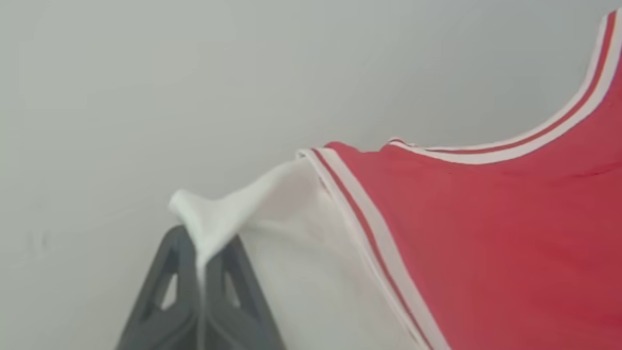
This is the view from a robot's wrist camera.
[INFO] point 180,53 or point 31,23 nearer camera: point 31,23
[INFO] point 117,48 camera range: 0.388 meters
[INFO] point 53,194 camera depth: 0.387 meters
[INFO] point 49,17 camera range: 0.353 meters
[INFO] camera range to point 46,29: 0.354 meters
